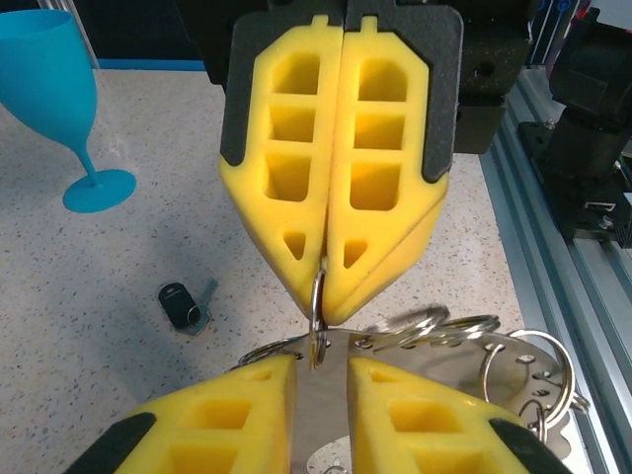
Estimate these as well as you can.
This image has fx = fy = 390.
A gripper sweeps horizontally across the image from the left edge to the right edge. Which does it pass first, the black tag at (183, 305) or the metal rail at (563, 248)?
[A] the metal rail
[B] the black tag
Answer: B
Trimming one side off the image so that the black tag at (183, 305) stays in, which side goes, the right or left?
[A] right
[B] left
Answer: A
